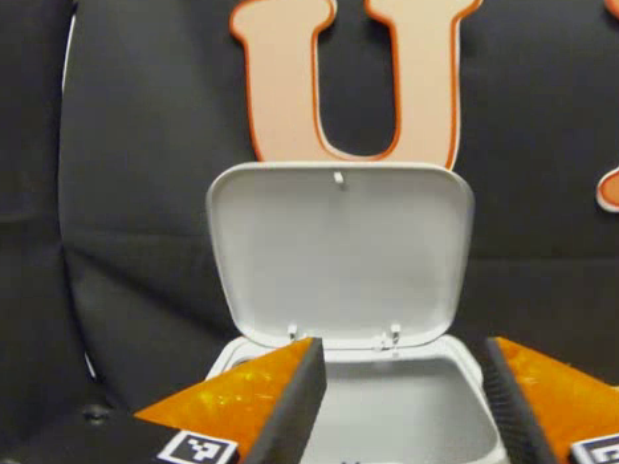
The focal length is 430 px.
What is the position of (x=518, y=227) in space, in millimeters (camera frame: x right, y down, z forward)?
(254, 1, 477)

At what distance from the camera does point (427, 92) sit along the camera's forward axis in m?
0.449

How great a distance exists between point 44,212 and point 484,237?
25.84 inches

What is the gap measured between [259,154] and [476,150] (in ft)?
0.979

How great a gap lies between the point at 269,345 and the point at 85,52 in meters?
0.577

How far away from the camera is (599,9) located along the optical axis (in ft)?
1.105

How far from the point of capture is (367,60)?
481 mm

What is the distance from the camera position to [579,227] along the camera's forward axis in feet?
1.465

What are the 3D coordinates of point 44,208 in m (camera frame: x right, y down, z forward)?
(-0.432, -0.014, 0.594)

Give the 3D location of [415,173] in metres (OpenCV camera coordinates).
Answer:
(0.088, -0.055, 0.343)

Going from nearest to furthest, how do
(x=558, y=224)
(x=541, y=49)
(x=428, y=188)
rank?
1. (x=428, y=188)
2. (x=541, y=49)
3. (x=558, y=224)

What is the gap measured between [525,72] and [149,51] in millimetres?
549

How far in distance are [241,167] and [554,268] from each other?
409 millimetres

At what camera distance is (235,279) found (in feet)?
1.273

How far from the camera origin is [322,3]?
47.9 cm

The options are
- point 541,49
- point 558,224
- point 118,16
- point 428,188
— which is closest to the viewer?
point 428,188

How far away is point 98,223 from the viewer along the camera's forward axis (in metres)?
0.640

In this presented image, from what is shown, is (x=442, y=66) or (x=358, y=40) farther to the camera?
(x=358, y=40)

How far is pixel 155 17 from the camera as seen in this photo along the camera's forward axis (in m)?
0.568

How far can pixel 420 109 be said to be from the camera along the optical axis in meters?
0.461

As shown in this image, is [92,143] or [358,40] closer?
[358,40]

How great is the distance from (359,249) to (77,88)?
550 millimetres

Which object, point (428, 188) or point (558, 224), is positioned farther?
point (558, 224)
